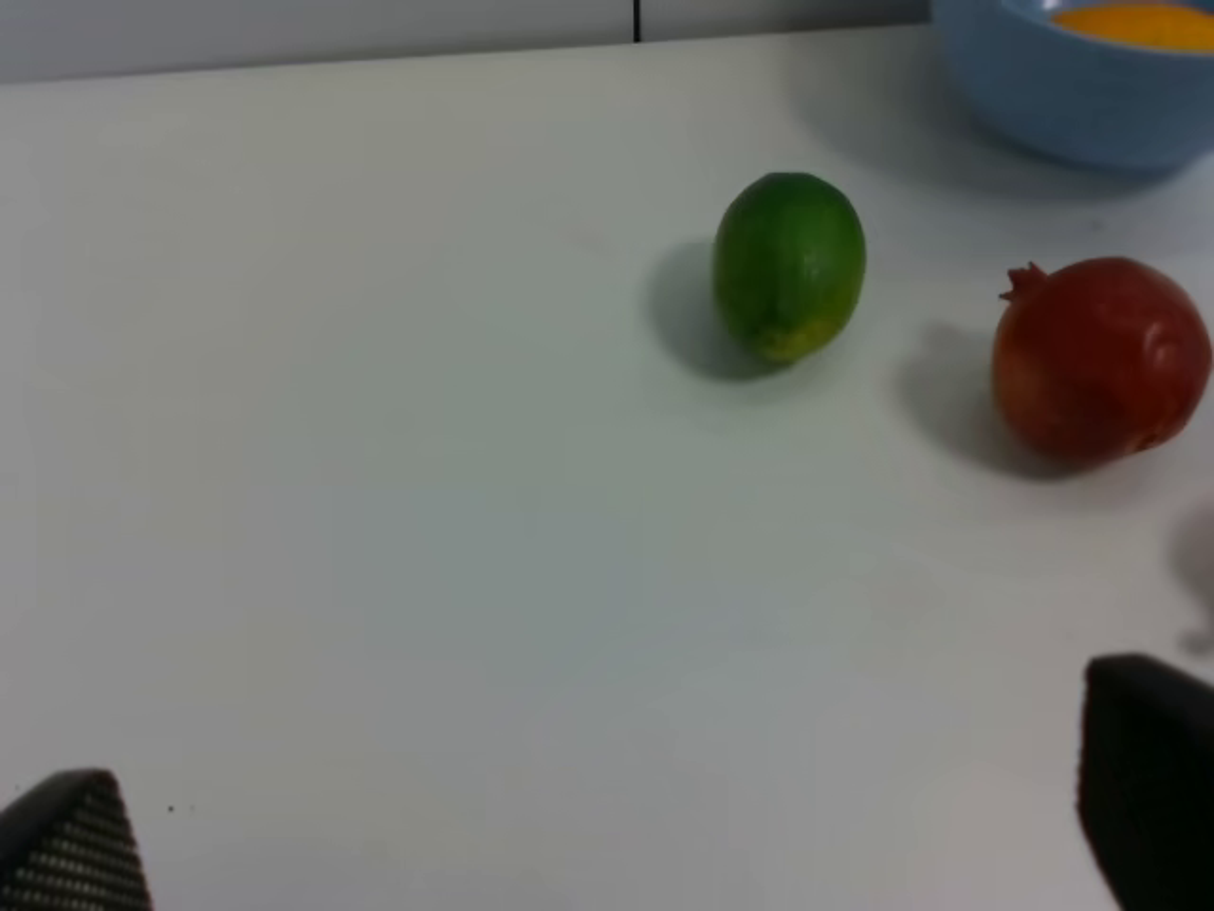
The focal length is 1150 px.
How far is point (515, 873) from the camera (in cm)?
34.8
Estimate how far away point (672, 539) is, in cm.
42.7
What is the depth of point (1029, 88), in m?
0.514
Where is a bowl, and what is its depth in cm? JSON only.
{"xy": [1082, 99], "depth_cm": 50.3}
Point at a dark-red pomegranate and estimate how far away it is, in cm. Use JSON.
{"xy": [1103, 342], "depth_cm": 39.5}
